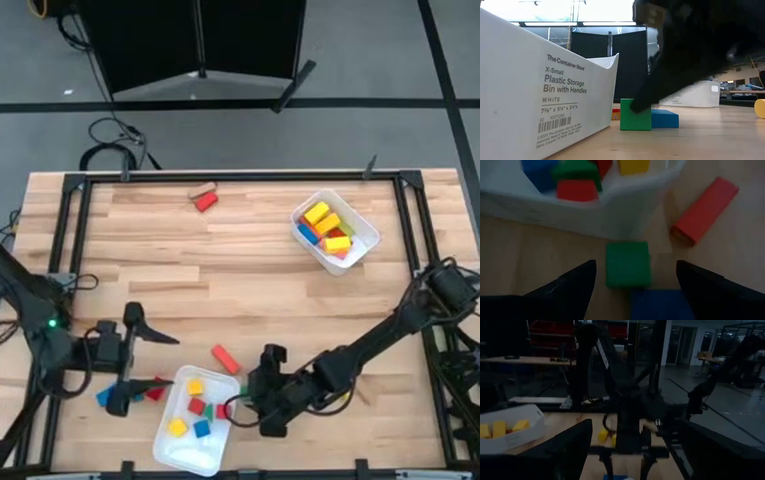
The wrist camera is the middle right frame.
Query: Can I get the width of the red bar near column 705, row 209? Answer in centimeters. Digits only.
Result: 2.6
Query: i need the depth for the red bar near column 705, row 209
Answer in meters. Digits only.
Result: 0.134
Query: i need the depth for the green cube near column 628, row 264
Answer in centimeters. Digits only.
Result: 10.1
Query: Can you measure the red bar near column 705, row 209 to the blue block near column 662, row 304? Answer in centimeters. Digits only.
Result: 9.4
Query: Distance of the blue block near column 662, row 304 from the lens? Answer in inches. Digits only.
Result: 4.0
